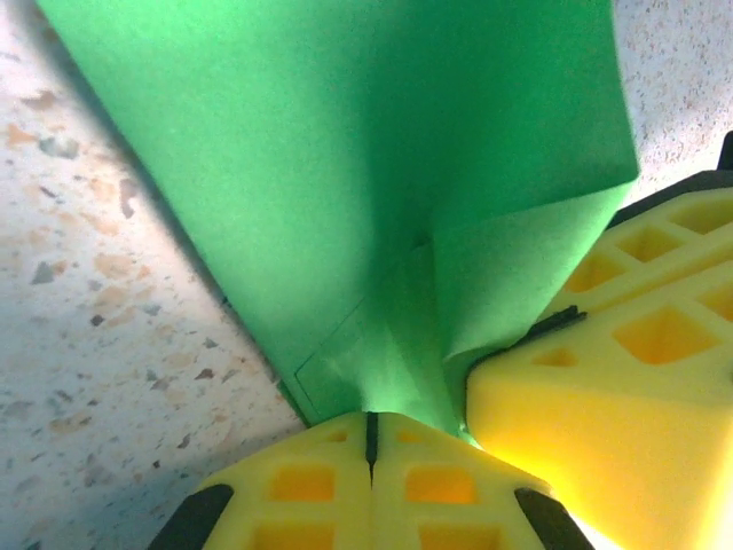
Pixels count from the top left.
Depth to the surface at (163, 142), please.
6.1 centimeters
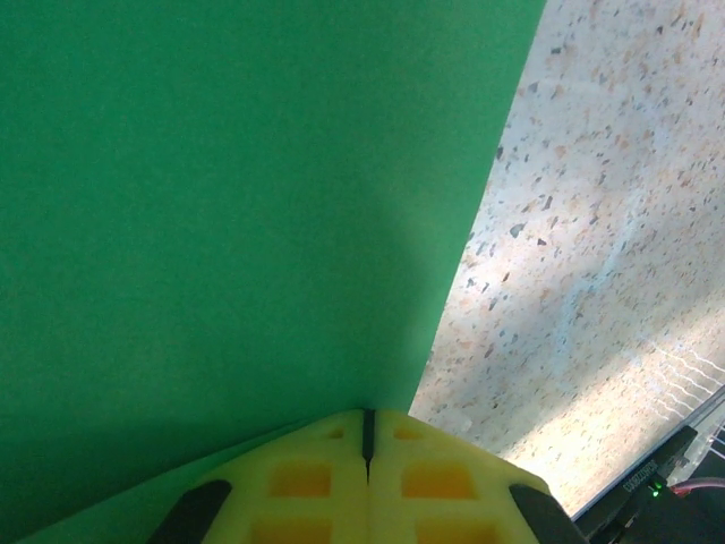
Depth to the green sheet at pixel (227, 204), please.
5.5 centimeters
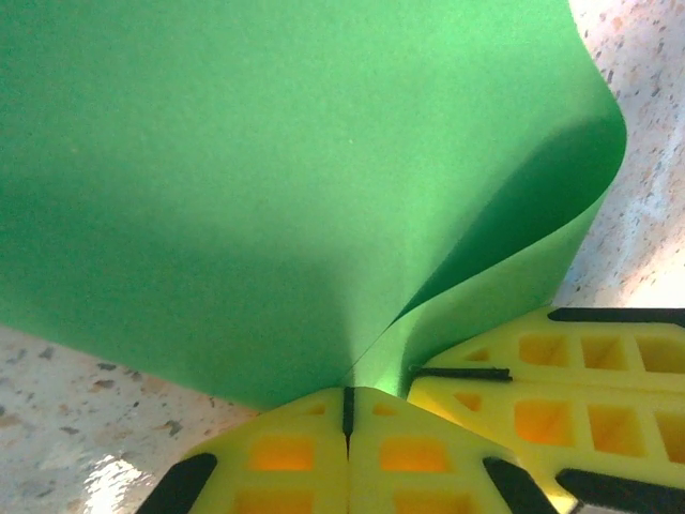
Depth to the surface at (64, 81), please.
4.6 centimeters
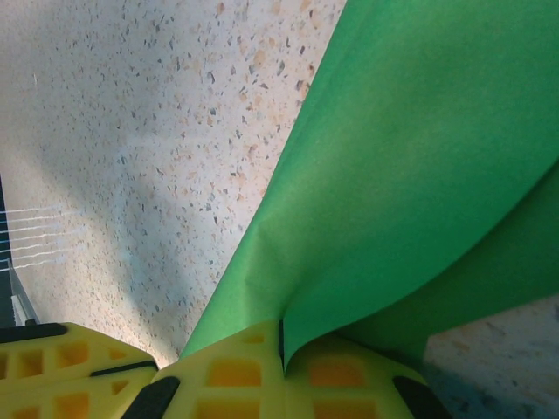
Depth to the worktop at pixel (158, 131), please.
13.8 centimeters
